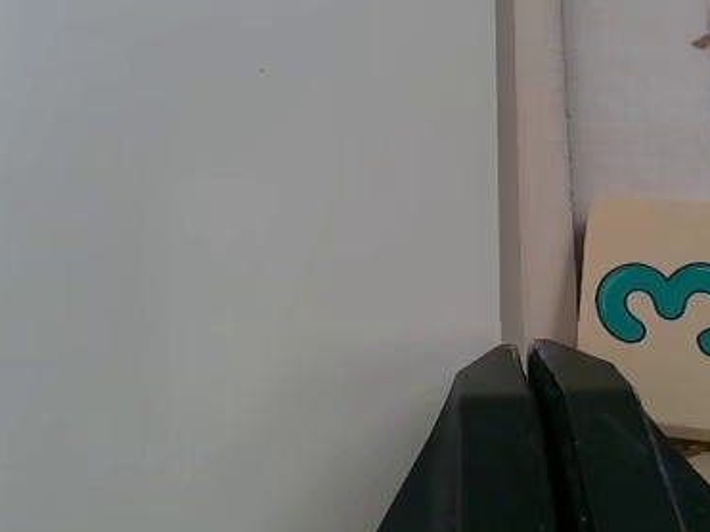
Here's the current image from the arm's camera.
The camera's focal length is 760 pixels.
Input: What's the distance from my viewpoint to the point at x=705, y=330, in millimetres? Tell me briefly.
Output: It's 100 millimeters away.
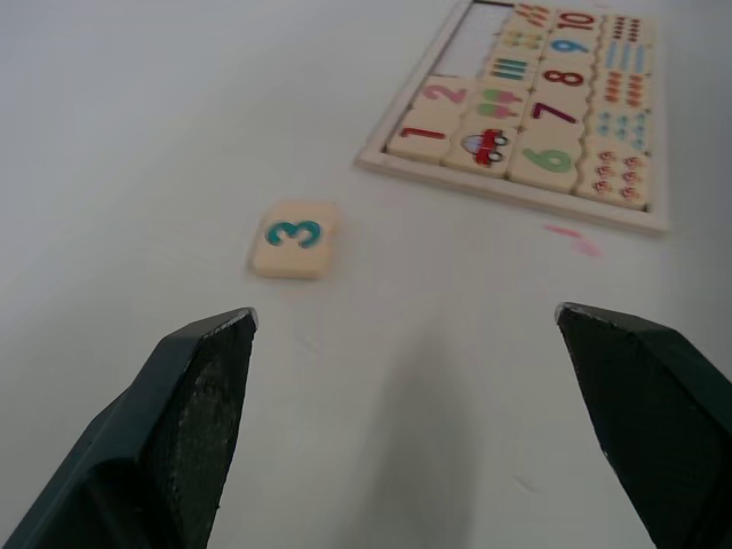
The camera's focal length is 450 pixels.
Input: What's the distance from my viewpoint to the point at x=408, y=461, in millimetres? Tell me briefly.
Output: It's 120 millimeters away.
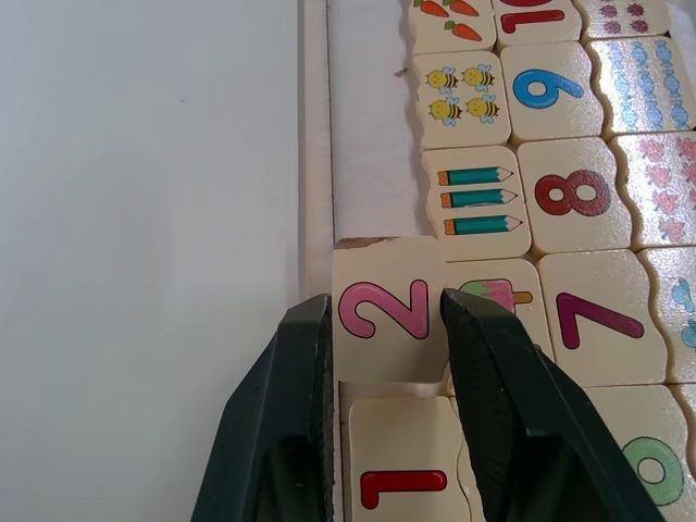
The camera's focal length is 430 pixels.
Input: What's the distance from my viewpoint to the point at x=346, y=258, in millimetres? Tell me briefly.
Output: It's 101 millimeters away.
